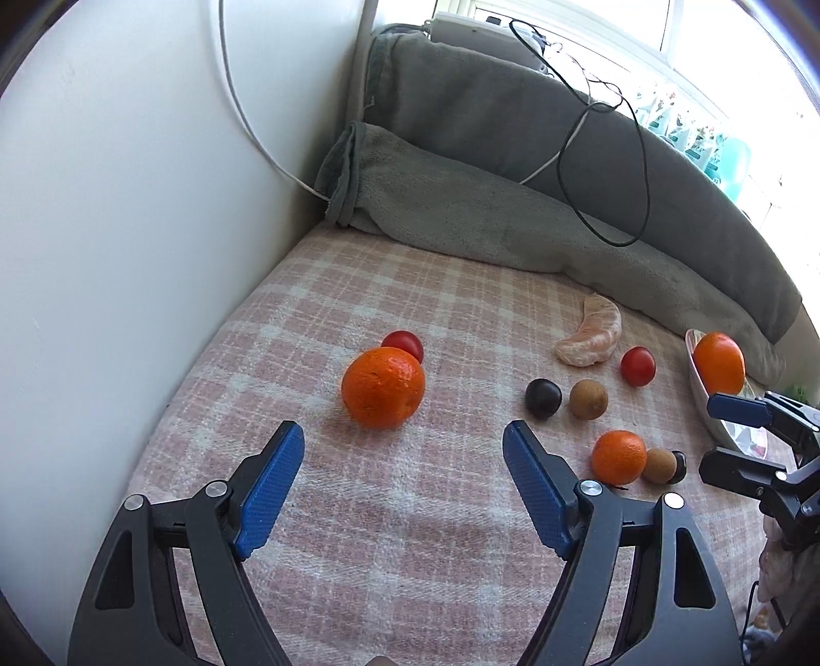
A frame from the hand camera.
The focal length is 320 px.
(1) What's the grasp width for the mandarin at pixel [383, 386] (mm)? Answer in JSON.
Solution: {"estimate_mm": 39}
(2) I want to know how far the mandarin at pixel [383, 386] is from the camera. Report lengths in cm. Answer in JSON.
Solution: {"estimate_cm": 13.6}
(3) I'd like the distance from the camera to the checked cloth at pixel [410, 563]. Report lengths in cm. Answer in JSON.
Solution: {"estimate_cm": 11.0}
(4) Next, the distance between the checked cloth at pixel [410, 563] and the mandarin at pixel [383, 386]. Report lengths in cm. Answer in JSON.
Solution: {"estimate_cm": 8.0}
